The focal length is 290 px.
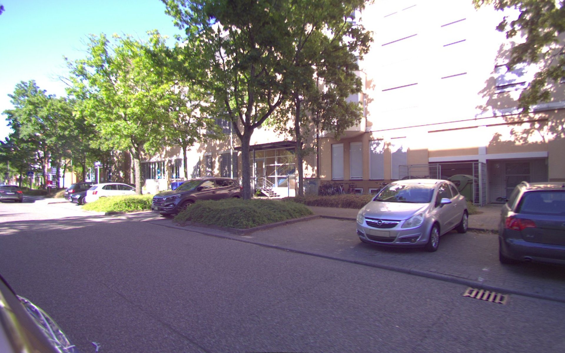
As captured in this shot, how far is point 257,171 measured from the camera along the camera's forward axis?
26.8 m

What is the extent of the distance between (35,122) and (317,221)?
3024 cm

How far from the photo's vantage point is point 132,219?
12.8m

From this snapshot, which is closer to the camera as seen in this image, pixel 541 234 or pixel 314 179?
pixel 541 234

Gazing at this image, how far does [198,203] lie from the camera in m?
12.5

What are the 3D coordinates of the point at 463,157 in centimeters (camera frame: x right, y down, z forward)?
(955, -89, 1516)

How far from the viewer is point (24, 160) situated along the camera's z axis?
4259 centimetres

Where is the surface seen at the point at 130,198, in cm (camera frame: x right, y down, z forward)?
(-810, 120, 1607)

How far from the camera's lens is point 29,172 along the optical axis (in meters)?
43.7

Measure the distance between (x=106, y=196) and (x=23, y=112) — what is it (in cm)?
2413

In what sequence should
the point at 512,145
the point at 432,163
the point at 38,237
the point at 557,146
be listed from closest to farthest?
1. the point at 38,237
2. the point at 557,146
3. the point at 512,145
4. the point at 432,163

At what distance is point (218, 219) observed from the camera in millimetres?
9534

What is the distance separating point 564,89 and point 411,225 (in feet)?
41.3

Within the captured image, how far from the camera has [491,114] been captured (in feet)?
46.8

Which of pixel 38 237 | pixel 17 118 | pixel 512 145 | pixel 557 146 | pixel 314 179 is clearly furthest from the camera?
pixel 17 118

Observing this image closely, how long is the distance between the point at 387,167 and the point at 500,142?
5549 mm

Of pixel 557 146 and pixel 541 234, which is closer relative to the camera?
pixel 541 234

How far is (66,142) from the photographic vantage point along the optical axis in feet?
97.9

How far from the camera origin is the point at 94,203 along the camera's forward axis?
59.1 ft

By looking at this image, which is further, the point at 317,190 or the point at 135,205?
the point at 317,190

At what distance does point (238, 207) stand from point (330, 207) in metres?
6.13

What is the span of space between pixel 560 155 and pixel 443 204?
34.7ft

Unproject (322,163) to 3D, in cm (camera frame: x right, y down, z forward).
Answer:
(316, -81, 2072)
